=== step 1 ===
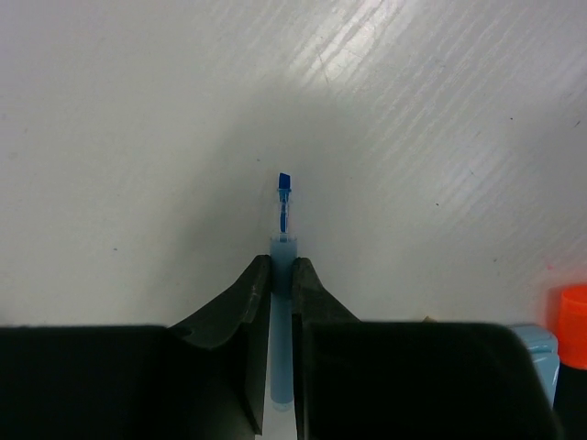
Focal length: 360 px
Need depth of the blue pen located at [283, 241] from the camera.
Its depth is about 14.7 centimetres.
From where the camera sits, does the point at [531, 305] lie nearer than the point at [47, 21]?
No.
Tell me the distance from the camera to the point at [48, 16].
About 13.0 centimetres from the camera.
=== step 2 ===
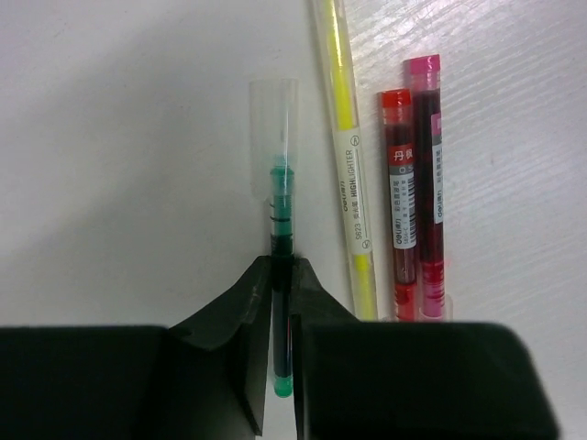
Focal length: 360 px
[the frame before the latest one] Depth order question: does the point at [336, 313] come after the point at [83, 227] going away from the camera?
No.
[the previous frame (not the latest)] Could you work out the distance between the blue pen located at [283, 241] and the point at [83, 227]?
It comes to 8.7 centimetres.
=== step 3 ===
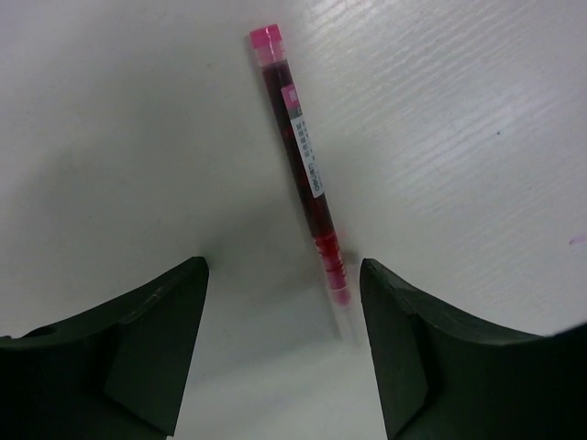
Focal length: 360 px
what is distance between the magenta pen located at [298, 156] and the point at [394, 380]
It's about 7.7 centimetres.
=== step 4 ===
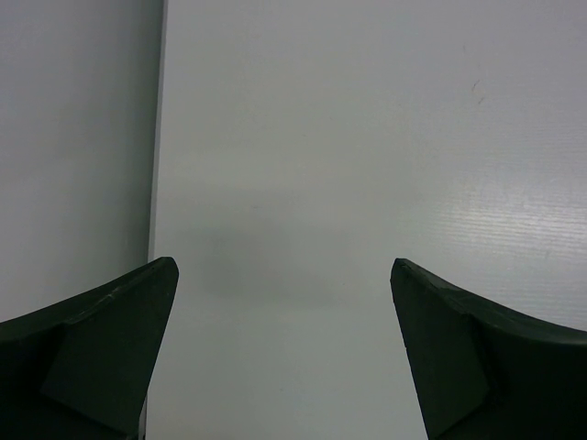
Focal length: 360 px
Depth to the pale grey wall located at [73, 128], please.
About 41.8 centimetres.
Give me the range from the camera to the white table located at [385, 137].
Roughly 37.0 centimetres.
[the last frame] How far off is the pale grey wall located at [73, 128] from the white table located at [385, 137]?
About 35.8 centimetres.
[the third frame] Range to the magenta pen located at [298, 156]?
Close to 12.6 centimetres.
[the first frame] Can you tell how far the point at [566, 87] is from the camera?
13.2 centimetres.
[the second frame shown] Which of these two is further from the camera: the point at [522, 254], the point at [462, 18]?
The point at [522, 254].
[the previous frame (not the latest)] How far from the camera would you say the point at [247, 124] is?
The depth is 12.5 centimetres.
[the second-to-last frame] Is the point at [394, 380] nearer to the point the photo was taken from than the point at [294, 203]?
Yes.
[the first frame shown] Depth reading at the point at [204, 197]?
Around 14.8 centimetres.
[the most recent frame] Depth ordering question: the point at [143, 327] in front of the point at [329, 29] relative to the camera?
Yes.
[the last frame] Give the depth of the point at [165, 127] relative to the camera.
I'd say 43.6 centimetres.
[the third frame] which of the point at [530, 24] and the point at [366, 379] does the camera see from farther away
I'd go with the point at [366, 379].
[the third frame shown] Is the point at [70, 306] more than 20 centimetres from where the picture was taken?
No.
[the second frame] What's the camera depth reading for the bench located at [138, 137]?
Estimated at 13.0 centimetres.
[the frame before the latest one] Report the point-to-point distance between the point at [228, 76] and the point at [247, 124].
~1.6 centimetres
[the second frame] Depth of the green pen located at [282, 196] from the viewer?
It's 13.4 centimetres away.
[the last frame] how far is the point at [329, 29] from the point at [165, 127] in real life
Close to 22.3 centimetres.
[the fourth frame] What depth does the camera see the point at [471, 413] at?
Roughly 8.2 centimetres from the viewpoint.
